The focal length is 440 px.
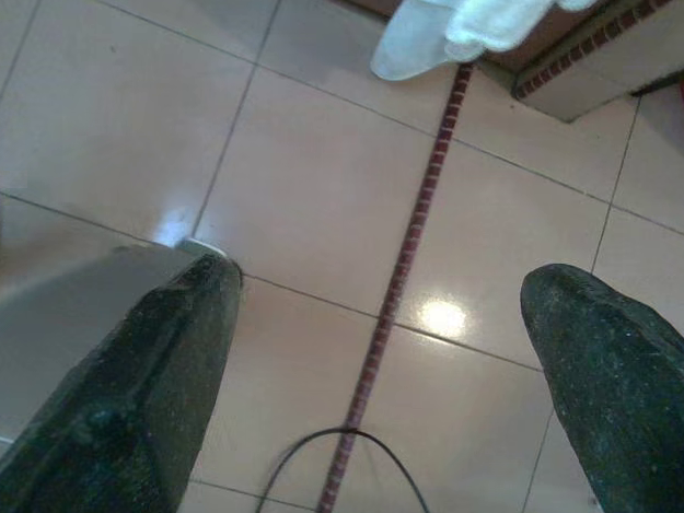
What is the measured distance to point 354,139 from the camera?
69.2 centimetres

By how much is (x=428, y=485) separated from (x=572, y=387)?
28.78 inches

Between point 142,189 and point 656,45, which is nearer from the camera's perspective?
point 656,45

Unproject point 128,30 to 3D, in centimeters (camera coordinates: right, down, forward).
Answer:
(-30.9, -32.9, 63.3)

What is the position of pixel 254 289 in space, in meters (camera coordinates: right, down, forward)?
(-0.132, 0.049, 0.670)

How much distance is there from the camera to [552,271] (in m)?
0.092

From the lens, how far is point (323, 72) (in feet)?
2.240

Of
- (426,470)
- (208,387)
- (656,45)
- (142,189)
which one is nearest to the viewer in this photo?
(208,387)

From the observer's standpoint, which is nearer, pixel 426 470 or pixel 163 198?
pixel 163 198

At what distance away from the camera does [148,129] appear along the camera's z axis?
0.637 metres

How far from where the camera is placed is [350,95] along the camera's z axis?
27.19 inches

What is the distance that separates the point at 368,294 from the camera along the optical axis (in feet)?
2.283

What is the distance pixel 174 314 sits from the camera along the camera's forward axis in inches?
2.73

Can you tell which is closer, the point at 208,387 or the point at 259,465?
the point at 208,387

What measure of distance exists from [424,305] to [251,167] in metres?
0.347

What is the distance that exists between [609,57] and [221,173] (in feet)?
1.793

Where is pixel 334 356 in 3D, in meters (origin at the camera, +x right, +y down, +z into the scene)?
(-0.011, 0.155, 0.690)

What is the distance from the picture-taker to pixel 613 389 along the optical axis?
0.068m

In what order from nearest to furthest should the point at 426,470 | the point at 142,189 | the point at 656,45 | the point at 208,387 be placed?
1. the point at 208,387
2. the point at 656,45
3. the point at 142,189
4. the point at 426,470

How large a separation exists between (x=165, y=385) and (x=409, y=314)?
2.177ft

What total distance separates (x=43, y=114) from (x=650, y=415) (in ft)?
2.464

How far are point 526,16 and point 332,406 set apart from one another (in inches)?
22.43

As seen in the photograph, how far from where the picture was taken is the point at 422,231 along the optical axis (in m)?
0.705
